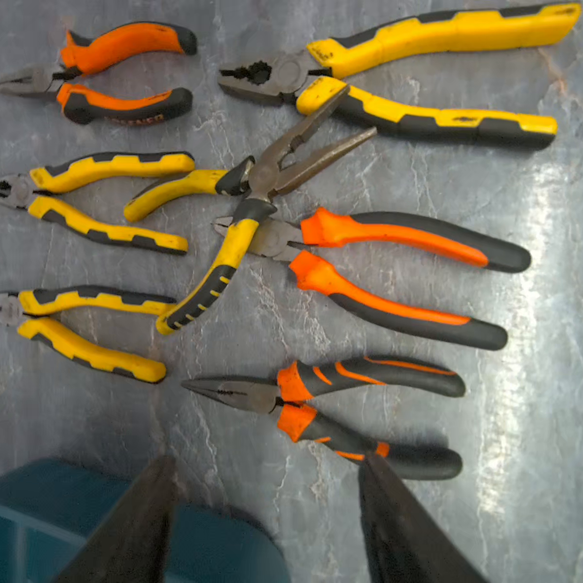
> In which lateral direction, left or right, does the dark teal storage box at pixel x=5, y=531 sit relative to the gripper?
Left, as far as I can tell.
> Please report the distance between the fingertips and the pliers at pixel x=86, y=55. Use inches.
Distance is 10 inches.
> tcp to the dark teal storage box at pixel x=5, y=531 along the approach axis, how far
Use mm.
The dark teal storage box at pixel x=5, y=531 is 84 millimetres ahead.
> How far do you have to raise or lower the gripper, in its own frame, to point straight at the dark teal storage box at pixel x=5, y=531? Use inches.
The gripper's vertical error to the dark teal storage box at pixel x=5, y=531, expressed in its own frame, is 7 inches down.
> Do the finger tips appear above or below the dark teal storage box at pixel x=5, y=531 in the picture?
In the picture, the finger tips are above the dark teal storage box at pixel x=5, y=531.
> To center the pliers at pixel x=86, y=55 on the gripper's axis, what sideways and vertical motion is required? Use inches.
Aligning the claw with the pliers at pixel x=86, y=55 in the gripper frame takes 5 inches left and 5 inches up.
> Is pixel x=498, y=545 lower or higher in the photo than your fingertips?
In the photo, pixel x=498, y=545 appears lower than the fingertips.
